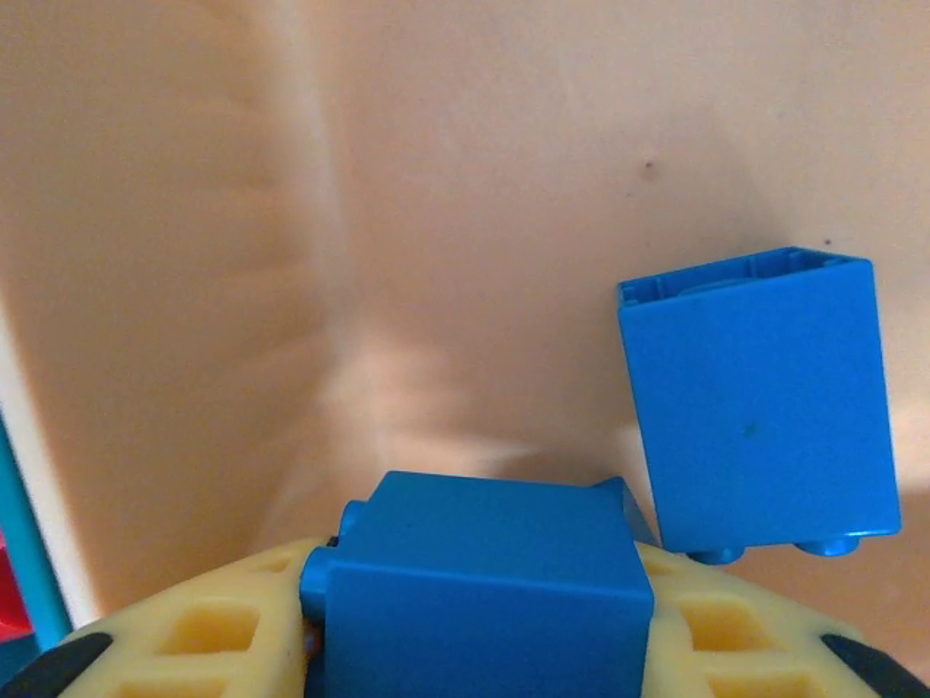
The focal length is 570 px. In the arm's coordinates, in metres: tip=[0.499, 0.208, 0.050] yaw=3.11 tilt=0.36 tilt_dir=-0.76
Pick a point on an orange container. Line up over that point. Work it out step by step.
Orange container: pixel (436, 175)
Where the gripper would land: (469, 571)
Offset right in the image ≈ -0.015 m
Offset up in the image ≈ 0.065 m
Image right, in the arm's axes = (cos(yaw), sin(yaw)) = (cos(3.11), sin(3.11)) = (-1.000, 0.032)
Image up, in the arm's axes = (-sin(yaw), cos(yaw)) = (-0.032, -1.000)
Move = offset right × image right + offset up × image up = -0.015 × (-1.000, 0.032) + 0.065 × (-0.032, -1.000) = (0.013, -0.065) m
Target = tip + move = (0.499, 0.208) + (0.013, -0.065) = (0.512, 0.143) m
Length of the move = √(0.013² + (-0.065)²) = 0.066 m
Lined up already (within 0.02 m)? 0.066 ≥ 0.02, so no
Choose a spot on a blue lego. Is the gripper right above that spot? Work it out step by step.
Blue lego: pixel (480, 589)
Where the gripper would land: (469, 571)
Offset right in the image ≈ 0.009 m
Offset up in the image ≈ 0.014 m (measured parallel to the ground, though from here the point appears below the landing spot)
Image right, in the arm's axes = (cos(yaw), sin(yaw)) = (cos(3.11), sin(3.11)) = (-1.000, 0.032)
Image up, in the arm's axes = (-sin(yaw), cos(yaw)) = (-0.032, -1.000)
Move = offset right × image right + offset up × image up = 0.009 × (-1.000, 0.032) + 0.014 × (-0.032, -1.000) = (-0.009, -0.014) m
Target = tip + move = (0.499, 0.208) + (-0.009, -0.014) = (0.490, 0.194) m
Length of the move = √((-0.009)² + (-0.014)²) = 0.017 m
Lined up (within 0.02 m)? 0.017 < 0.02, so yes
